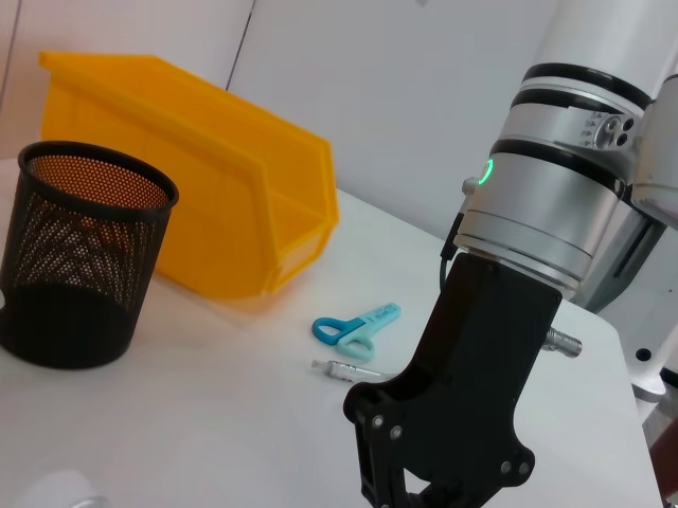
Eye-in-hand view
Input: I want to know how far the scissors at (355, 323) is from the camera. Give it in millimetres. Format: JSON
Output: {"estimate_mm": 524}
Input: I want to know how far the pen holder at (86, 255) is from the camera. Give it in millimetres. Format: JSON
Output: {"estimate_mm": 334}
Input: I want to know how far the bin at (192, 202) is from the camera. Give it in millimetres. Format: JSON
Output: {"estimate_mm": 454}
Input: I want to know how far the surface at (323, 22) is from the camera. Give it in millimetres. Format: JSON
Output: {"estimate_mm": 844}
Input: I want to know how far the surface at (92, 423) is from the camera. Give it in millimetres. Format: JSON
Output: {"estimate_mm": 332}
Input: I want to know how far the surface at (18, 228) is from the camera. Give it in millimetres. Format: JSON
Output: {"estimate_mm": 333}
